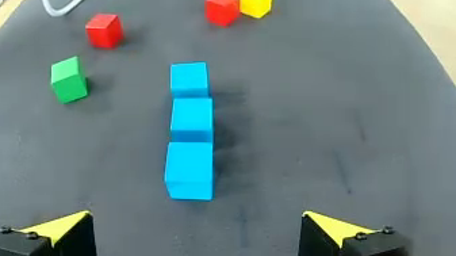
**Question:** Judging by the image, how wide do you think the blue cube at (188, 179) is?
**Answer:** About 1.2 inches

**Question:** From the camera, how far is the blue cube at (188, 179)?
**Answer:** About 6.9 inches

